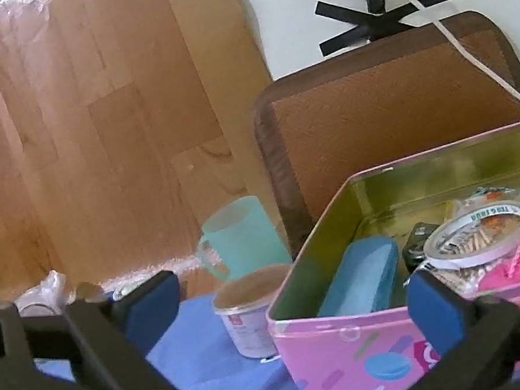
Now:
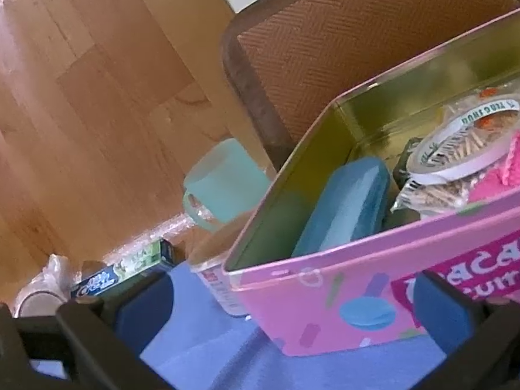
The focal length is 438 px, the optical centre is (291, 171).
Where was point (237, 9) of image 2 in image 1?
[275, 76]
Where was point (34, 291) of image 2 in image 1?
[33, 302]
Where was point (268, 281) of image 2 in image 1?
[311, 333]
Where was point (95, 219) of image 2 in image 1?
[99, 245]
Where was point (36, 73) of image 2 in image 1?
[68, 94]
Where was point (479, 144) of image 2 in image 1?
[486, 241]
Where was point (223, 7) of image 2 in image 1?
[262, 72]
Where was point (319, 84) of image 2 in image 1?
[339, 159]
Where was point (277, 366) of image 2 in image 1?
out of view
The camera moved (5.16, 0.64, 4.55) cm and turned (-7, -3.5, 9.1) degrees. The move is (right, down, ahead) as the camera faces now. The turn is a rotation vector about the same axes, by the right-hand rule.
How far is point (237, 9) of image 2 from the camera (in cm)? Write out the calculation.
In image 1: (275, 76)
Lens distortion: too large to triangulate
Estimated depth ≈ 50.1 cm
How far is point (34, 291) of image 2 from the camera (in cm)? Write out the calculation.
In image 1: (33, 302)
Lens distortion: too large to triangulate
Estimated depth ≈ 52.0 cm
